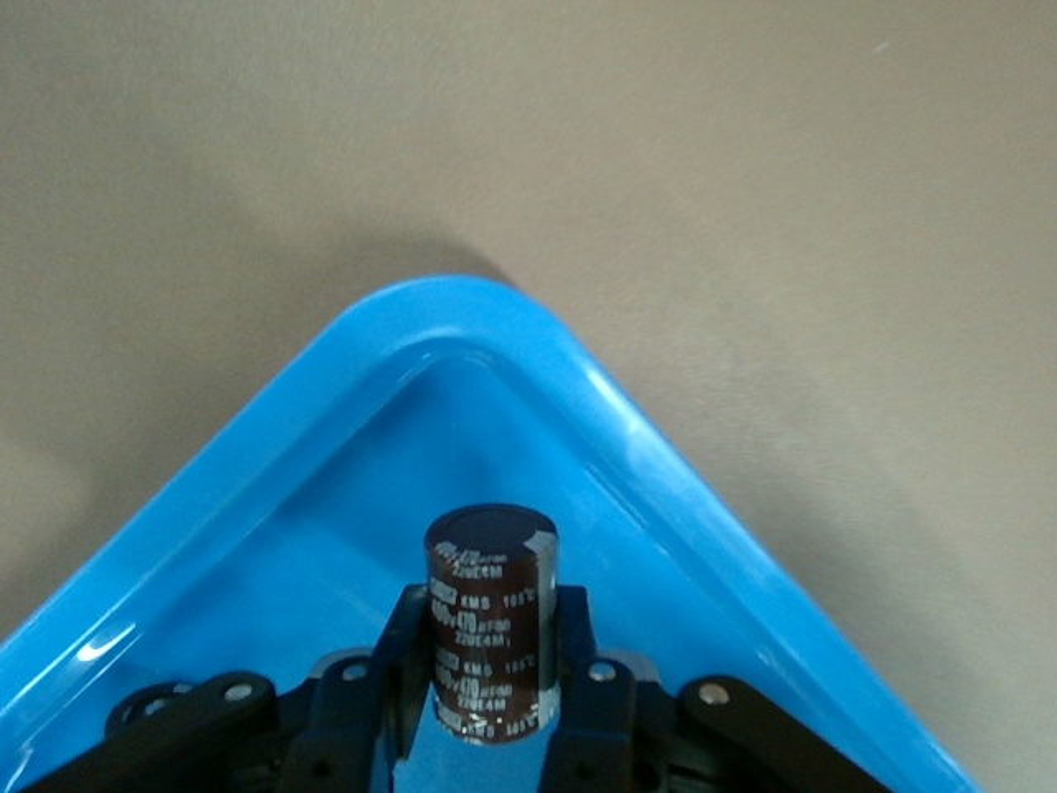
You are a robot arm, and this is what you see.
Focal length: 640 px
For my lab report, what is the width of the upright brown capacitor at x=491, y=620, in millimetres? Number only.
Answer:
26
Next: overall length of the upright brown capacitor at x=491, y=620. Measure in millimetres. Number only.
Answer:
51
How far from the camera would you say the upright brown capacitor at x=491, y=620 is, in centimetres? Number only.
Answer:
12.9
